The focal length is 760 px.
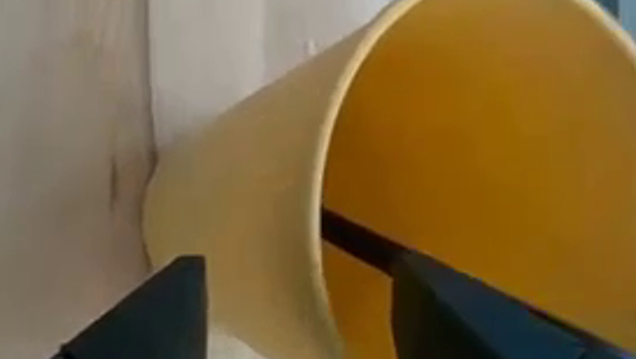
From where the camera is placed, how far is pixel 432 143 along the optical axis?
0.174 m

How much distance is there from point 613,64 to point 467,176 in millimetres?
43

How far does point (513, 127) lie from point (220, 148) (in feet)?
0.195

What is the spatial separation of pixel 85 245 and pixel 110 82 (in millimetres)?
43

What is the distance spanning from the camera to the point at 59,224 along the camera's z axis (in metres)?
0.185

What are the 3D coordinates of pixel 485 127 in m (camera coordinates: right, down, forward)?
(0.034, -0.011, 0.161)

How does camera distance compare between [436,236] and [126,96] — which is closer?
[436,236]

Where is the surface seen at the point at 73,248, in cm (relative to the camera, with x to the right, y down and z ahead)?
(-6.2, 1.7, 18.7)

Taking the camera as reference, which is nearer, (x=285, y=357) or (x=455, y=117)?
(x=285, y=357)

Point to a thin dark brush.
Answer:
[371, 245]

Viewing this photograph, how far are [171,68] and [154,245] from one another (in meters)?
0.049

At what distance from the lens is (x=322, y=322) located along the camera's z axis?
0.101 metres

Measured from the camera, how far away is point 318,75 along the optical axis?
115 mm

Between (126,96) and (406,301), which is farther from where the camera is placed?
(126,96)

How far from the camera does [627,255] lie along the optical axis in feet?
0.462

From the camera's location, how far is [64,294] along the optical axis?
0.185m

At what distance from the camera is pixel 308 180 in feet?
0.329

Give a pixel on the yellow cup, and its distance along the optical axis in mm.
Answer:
[439, 194], 176 mm

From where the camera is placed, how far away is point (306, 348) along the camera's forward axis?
0.111 m
